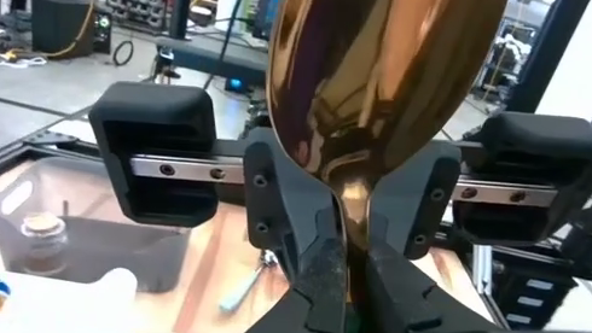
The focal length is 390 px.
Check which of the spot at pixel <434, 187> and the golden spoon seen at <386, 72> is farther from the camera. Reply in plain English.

Between the spot at pixel <434, 187> and the golden spoon seen at <386, 72>, the more distant from the lens is the spot at pixel <434, 187>.

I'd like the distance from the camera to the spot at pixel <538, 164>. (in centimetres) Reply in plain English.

The spot at pixel <538, 164> appears at a camera distance of 14.7cm.

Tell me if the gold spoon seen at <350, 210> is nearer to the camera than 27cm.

yes

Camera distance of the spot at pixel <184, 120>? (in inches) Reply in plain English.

From where the picture was taken, the spot at pixel <184, 120> is about 5.4in away.

